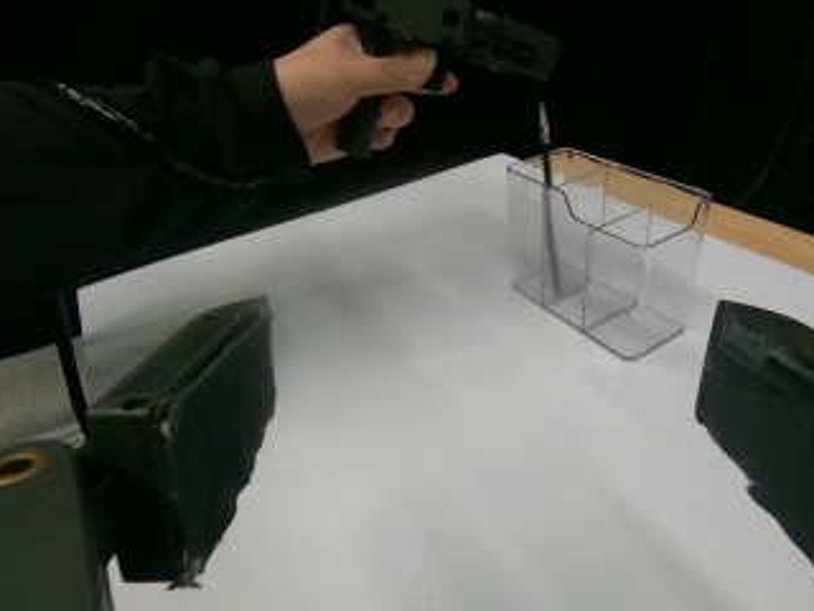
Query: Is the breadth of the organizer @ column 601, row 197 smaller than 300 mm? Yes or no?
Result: Yes.
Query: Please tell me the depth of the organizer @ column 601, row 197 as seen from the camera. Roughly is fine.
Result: Around 16 in.
